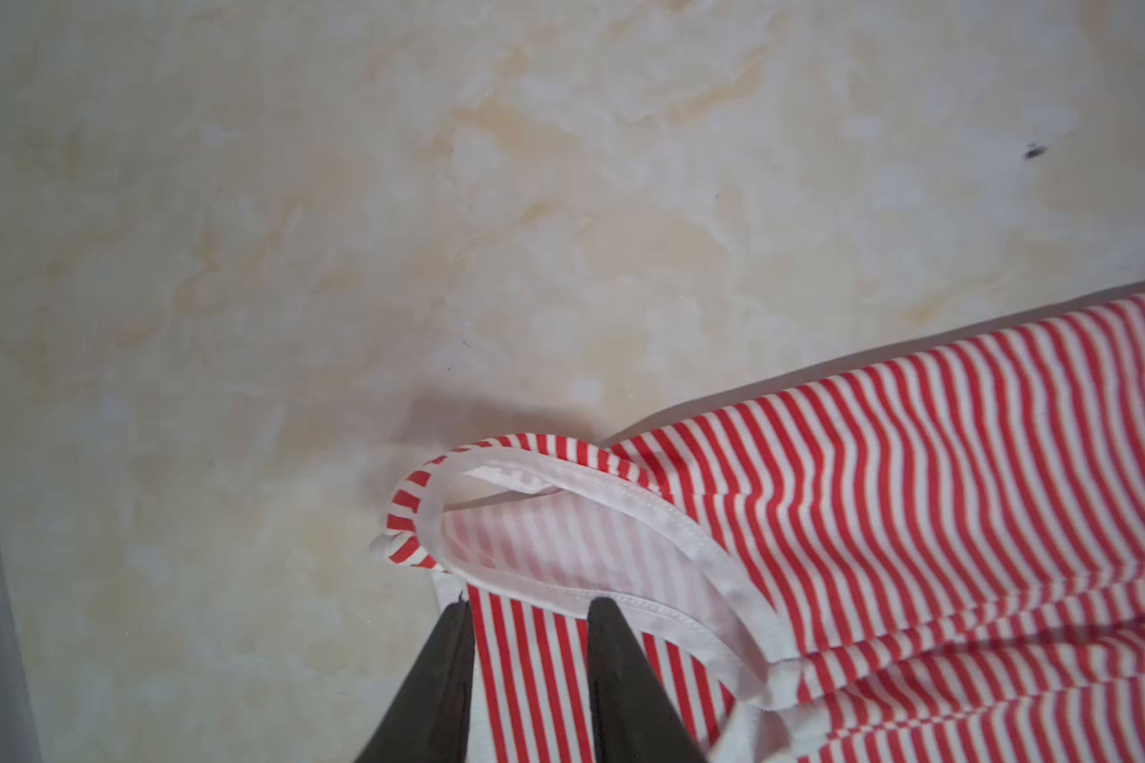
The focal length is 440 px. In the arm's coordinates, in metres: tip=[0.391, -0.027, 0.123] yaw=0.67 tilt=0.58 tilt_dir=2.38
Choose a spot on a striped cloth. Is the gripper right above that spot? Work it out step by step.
Striped cloth: at (868, 550)
Going straight down, the gripper lands at: (541, 526)
Error right in the picture: about 0.146 m
Error up in the picture: about -0.010 m
Picture right, in the arm's axes = (cos(yaw), sin(yaw)) = (cos(0.67), sin(0.67)) = (0.784, 0.621)
Picture up, in the arm's axes = (-sin(yaw), cos(yaw)) = (-0.621, 0.784)
Move = error right * picture right + error up * picture up = 0.146 * (0.784, 0.621) + (-0.010) * (-0.621, 0.784) = (0.121, 0.083) m
New position = tip + move = (0.391, -0.027) + (0.121, 0.083) = (0.512, 0.056) m
Length of the move = sqrt(0.121^2 + 0.083^2) = 0.147 m
Lined up (within 0.02 m)? 0.147 >= 0.02, so no
